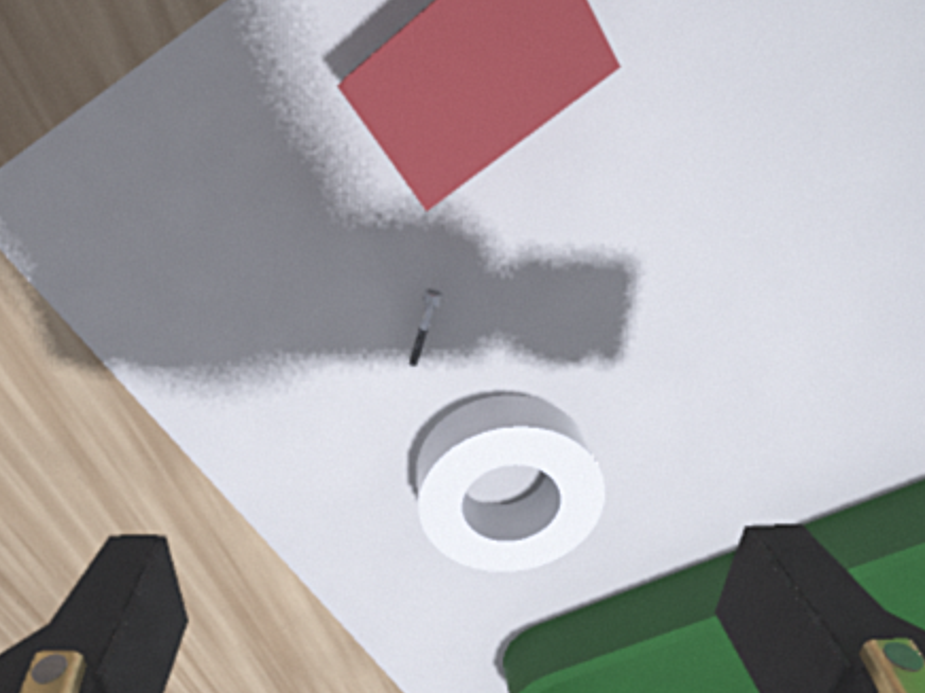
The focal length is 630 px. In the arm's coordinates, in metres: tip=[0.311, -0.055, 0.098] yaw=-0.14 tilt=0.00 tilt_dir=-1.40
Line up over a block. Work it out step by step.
Block: pixel (482, 64)
Where the gripper would land: (428, 362)
Error right in the picture ≈ 0.009 m
Error up in the picture ≈ 0.084 m
Picture right, in the arm's axes = (cos(yaw), sin(yaw)) = (cos(-0.14), sin(-0.14)) = (0.990, -0.140)
Picture up, in the arm's axes = (-sin(yaw), cos(yaw)) = (0.140, 0.990)
Move = error right × picture right + error up × picture up = 0.009 × (0.990, -0.140) + 0.084 × (0.140, 0.990) = (0.021, 0.082) m
New position = tip + move = (0.311, -0.055) + (0.021, 0.082) = (0.332, 0.027) m
Distance to move = √(0.021² + 0.082²) = 0.085 m
Already lined up (within 0.02 m)? 0.085 ≥ 0.02, so no
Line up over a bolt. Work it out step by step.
Bolt: pixel (425, 323)
Where the gripper would land: (428, 362)
Error right in the picture ≈ -0.001 m
Error up in the picture ≈ 0.016 m
Picture right, in the arm's axes = (cos(yaw), sin(yaw)) = (cos(-0.14), sin(-0.14)) = (0.990, -0.140)
Picture up, in the arm's axes = (-sin(yaw), cos(yaw)) = (0.140, 0.990)
Move = error right × picture right + error up × picture up = -0.001 × (0.990, -0.140) + 0.016 × (0.140, 0.990) = (0.001, 0.016) m
New position = tip + move = (0.311, -0.055) + (0.001, 0.016) = (0.312, -0.039) m
Distance to move = √(0.001² + 0.016²) = 0.016 m
Already lined up (within 0.02 m)? 0.016 < 0.02, so yes
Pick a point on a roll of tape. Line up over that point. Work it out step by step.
Roll of tape: pixel (518, 522)
Where the gripper would land: (428, 362)
Error right in the picture ≈ 0.031 m
Error up in the picture ≈ -0.057 m
Picture right, in the arm's axes = (cos(yaw), sin(yaw)) = (cos(-0.14), sin(-0.14)) = (0.990, -0.140)
Picture up, in the arm's axes = (-sin(yaw), cos(yaw)) = (0.140, 0.990)
Move = error right × picture right + error up × picture up = 0.031 × (0.990, -0.140) + (-0.057) × (0.140, 0.990) = (0.023, -0.061) m
New position = tip + move = (0.311, -0.055) + (0.023, -0.061) = (0.334, -0.116) m
Distance to move = √(0.023² + (-0.061)²) = 0.065 m
Already lined up (within 0.02 m)? 0.065 ≥ 0.02, so no
